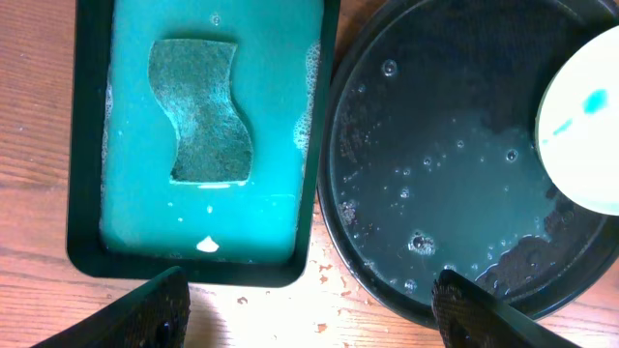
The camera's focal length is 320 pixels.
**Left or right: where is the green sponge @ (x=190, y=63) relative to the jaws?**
left

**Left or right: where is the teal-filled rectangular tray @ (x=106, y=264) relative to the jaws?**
left

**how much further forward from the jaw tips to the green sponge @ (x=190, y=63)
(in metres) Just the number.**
0.201

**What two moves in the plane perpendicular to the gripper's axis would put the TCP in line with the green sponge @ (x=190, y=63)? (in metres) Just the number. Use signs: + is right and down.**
[-0.100, -0.041]

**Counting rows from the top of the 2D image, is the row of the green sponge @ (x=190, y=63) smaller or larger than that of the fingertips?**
smaller

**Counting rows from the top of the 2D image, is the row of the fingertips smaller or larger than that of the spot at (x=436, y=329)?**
smaller

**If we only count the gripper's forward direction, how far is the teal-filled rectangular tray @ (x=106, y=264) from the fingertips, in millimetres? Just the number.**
131

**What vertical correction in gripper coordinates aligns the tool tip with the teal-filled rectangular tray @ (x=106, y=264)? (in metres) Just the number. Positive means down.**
0.112

